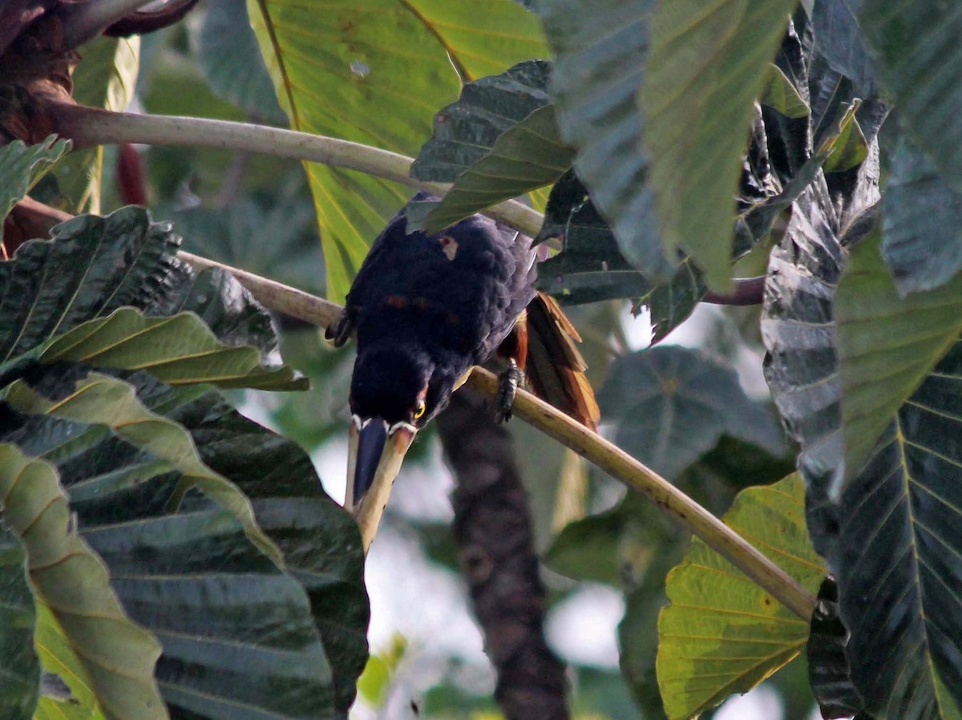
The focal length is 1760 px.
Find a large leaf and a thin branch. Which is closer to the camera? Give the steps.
Large leaf: pixel (167, 351), depth: about 102.1 cm
Thin branch: pixel (587, 450), depth: about 115.3 cm
Depths: 102.1 < 115.3
Closer: large leaf
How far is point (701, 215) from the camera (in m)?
0.798
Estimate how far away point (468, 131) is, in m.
1.132
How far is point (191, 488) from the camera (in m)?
0.970
